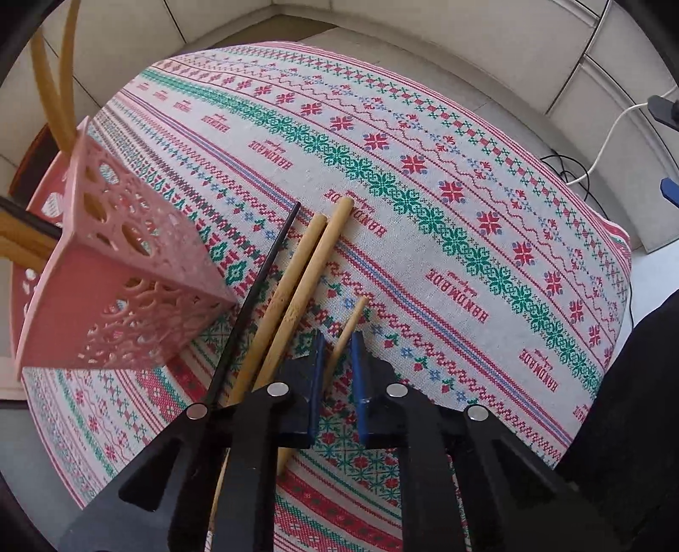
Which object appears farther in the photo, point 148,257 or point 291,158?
point 291,158

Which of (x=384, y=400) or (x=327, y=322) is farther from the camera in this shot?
(x=327, y=322)

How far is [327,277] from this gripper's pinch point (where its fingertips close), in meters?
0.036

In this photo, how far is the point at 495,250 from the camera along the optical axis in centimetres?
13.2

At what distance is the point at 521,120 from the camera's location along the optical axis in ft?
1.529

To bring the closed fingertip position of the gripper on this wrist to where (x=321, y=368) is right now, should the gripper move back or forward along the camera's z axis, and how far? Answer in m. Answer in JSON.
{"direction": "back", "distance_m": 0.033}

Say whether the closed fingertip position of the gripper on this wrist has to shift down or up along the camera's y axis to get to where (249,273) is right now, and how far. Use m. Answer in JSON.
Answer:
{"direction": "up", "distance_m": 0.037}

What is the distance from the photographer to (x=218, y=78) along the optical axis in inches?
7.61

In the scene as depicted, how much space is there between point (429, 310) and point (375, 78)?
0.618ft

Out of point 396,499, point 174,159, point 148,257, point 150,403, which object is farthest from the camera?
point 174,159

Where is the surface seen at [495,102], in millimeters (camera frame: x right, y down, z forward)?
(417, -472, 491)

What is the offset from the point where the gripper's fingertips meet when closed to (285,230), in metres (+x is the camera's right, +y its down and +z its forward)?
(-0.029, -0.061, 0.008)

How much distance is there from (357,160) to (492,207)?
0.293 feet

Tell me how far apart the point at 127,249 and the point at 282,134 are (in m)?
0.138

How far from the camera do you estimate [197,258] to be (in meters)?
0.120

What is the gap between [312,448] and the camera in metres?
0.115

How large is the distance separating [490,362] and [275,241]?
0.134 meters

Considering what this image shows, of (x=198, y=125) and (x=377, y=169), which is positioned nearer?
(x=377, y=169)

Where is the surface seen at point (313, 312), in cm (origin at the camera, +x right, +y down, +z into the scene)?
(-1.3, 1.7, 13.1)

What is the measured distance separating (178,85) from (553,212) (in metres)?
0.393

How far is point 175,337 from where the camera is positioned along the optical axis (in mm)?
115

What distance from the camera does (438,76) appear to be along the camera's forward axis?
52.0 cm

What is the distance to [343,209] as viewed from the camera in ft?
0.454

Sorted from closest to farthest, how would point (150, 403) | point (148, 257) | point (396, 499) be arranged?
point (148, 257) < point (396, 499) < point (150, 403)

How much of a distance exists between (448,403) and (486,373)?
0.086ft

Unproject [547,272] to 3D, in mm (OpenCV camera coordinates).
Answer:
(129, -4, 125)

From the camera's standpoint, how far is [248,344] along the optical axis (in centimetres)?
13.0
